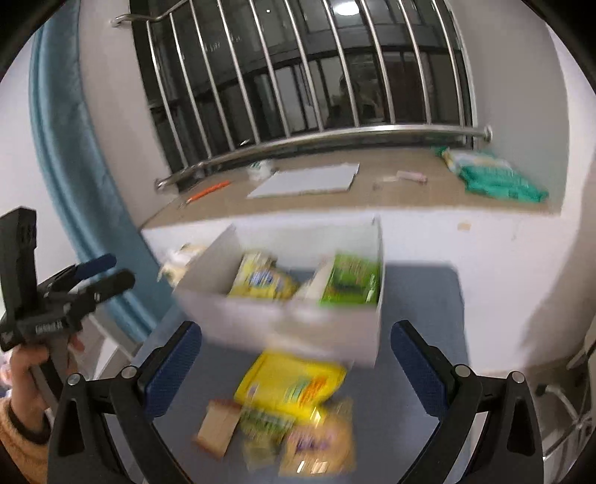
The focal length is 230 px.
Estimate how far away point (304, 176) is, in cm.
60.8
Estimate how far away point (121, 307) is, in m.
0.633
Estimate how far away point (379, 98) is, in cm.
61.3
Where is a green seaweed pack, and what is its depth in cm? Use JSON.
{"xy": [352, 279], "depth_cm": 31.2}
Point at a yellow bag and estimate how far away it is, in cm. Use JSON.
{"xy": [294, 382], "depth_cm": 24.0}
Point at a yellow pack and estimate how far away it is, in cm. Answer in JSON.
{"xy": [263, 281], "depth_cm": 35.3}
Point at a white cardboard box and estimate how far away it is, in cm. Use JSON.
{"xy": [267, 324], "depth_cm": 26.9}
